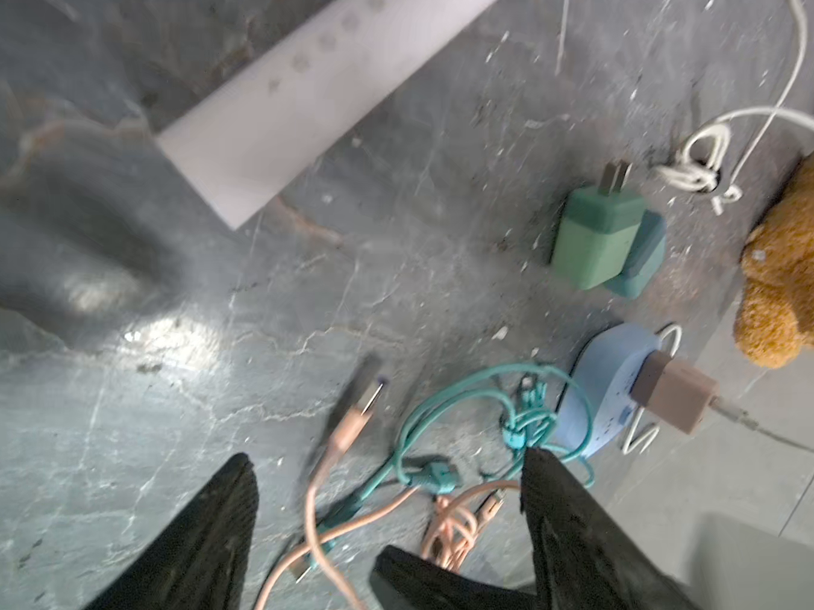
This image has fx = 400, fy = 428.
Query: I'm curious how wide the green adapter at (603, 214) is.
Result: approximately 4.1 centimeters
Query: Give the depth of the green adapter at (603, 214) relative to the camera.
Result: approximately 20.1 centimeters
